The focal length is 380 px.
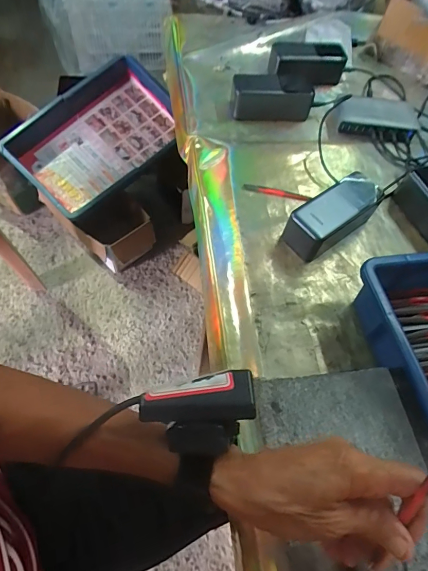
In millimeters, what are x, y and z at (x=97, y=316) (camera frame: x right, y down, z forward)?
(-305, 81, 993)

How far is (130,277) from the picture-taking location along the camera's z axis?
3.434ft

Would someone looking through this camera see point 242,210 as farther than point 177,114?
No

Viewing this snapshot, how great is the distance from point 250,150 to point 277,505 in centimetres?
48.9

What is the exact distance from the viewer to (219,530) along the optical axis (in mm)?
805

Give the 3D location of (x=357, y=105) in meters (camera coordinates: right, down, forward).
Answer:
(0.233, -0.292, 0.615)

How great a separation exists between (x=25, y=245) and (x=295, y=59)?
0.834 metres

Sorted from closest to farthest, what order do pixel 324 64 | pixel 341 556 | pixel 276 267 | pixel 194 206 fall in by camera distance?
pixel 341 556 → pixel 276 267 → pixel 194 206 → pixel 324 64

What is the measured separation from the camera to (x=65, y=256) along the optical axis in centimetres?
106.4

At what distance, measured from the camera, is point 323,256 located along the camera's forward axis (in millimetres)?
490

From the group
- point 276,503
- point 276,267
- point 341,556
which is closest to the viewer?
point 276,503

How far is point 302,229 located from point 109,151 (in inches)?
28.89

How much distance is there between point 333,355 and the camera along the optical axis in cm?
42.6

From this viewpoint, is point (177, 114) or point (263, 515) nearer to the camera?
point (263, 515)

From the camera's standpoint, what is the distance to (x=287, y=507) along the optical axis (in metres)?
0.214

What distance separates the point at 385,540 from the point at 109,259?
0.887 metres

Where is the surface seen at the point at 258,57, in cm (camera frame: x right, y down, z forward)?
(7.8, -40.1, 66.7)

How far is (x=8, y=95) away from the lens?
985mm

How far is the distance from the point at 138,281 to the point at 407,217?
0.708 m

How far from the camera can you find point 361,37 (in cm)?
74.6

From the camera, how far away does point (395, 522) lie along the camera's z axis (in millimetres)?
221

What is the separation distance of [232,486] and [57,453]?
4.66 inches

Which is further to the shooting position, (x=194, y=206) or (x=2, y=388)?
(x=194, y=206)
